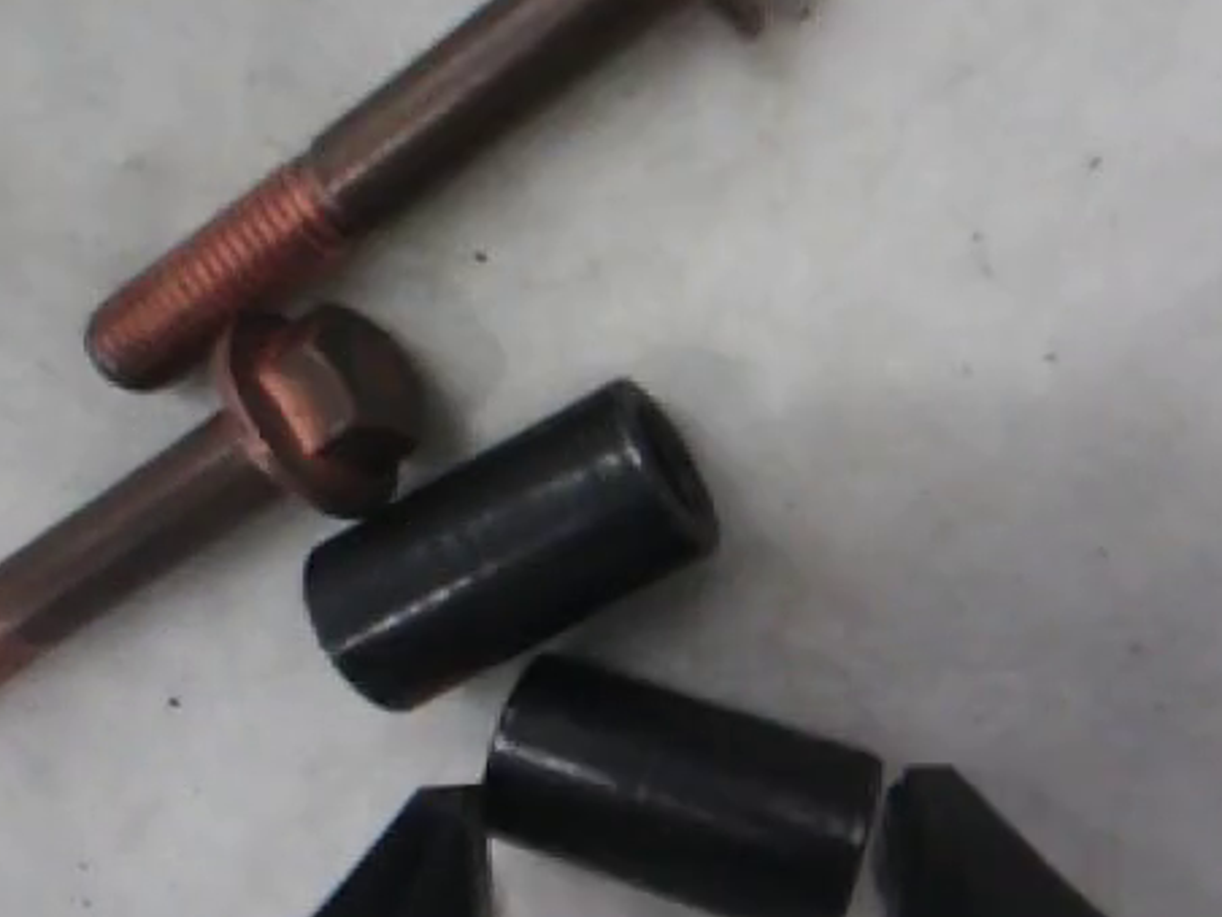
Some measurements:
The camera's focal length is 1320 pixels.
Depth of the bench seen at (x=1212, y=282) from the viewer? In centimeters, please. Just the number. 11.7
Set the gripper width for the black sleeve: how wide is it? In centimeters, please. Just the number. 1.8
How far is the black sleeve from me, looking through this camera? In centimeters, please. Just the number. 11.8
